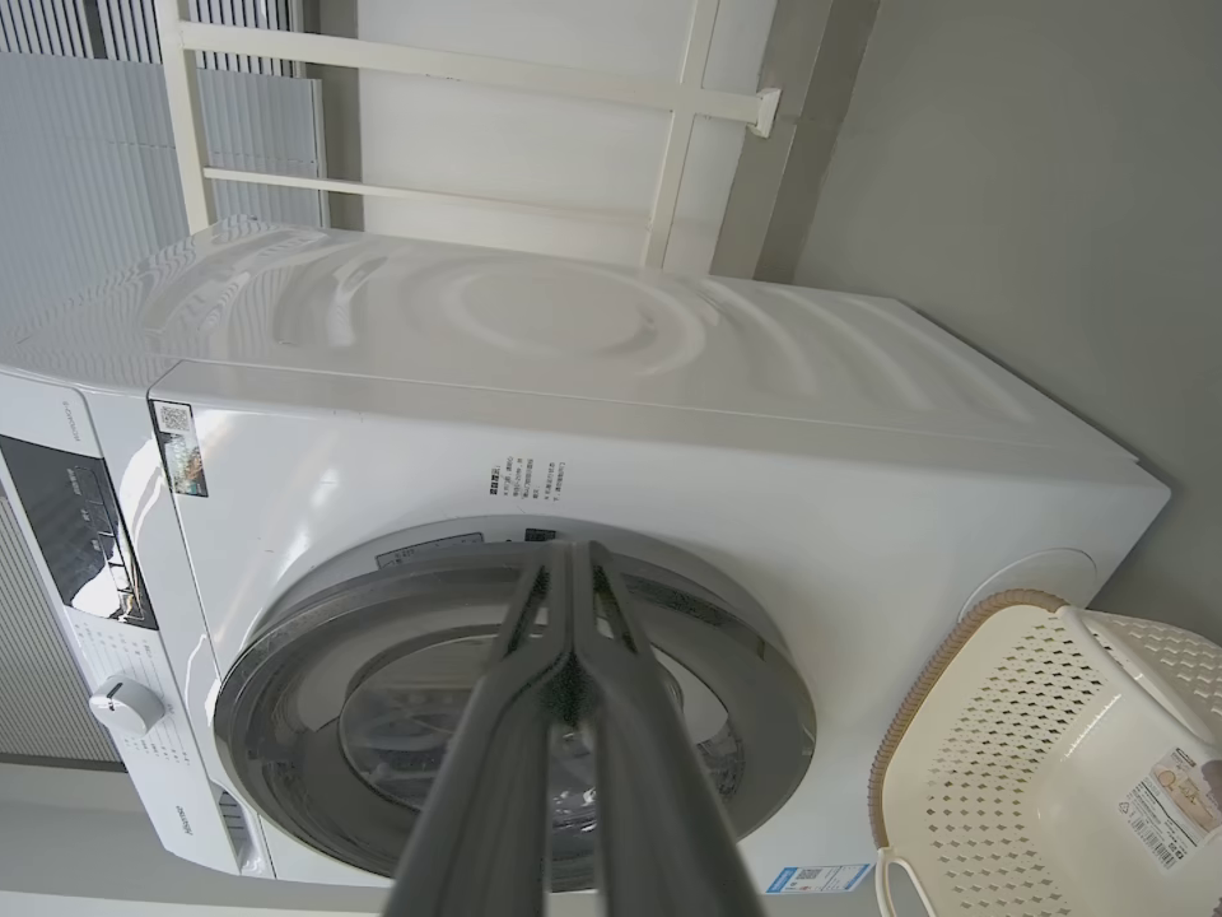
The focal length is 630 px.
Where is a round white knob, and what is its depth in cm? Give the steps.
Location: (124, 703)
Edges: (104, 683), (150, 729)
Apparent size = sqrt((150 - 104)^2 + (729 - 683)^2) = 65 px
Physical size ≈ 5.6 cm
Depth = focal length * physical size / apparent size = 630 * 5.6 / 65 = 54.3 cm
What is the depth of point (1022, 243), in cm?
60.1
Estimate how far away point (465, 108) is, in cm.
109.3
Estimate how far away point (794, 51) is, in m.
0.987
